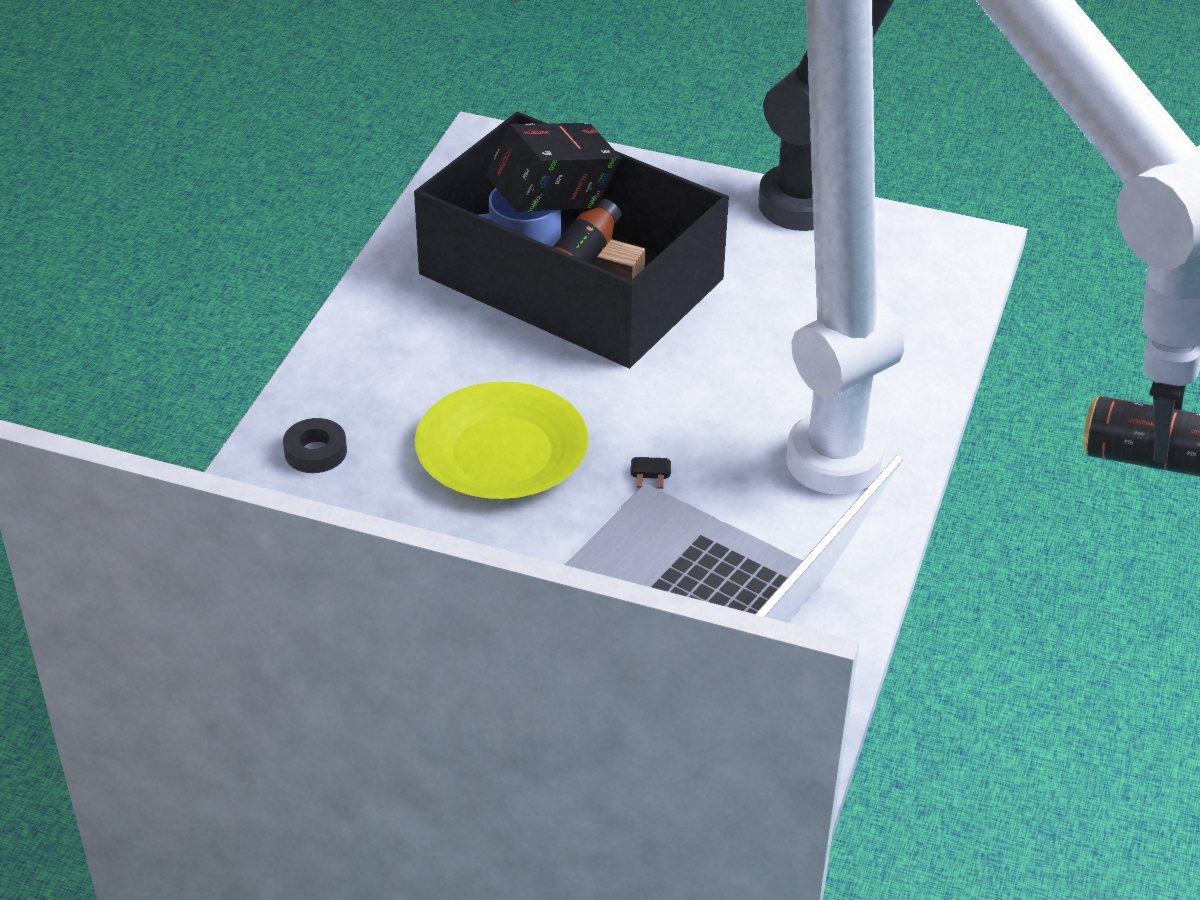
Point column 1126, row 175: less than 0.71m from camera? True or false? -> False.
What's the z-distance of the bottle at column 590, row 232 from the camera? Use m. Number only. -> 2.38
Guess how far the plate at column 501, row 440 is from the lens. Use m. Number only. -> 2.24
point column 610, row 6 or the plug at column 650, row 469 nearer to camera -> plug at column 650, row 469
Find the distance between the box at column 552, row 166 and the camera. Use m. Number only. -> 2.33
